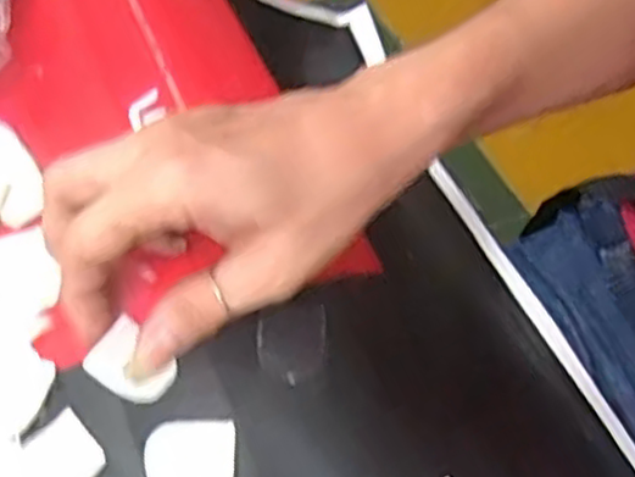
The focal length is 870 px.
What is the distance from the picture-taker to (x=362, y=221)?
295 millimetres

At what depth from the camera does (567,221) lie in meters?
0.465

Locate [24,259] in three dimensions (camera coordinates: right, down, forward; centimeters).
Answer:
(-11.2, 0.8, 32.8)

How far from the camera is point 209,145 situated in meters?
0.285

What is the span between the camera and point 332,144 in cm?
28.6

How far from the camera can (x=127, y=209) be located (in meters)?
0.281

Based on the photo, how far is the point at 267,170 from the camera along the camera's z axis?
28.2cm

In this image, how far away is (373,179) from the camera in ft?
0.962

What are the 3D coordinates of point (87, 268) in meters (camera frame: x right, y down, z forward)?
(-0.079, 0.011, 0.293)

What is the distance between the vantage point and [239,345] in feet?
1.015

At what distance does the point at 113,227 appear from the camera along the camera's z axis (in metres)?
0.283

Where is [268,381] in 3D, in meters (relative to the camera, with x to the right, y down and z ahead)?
(-0.017, 0.050, 0.303)
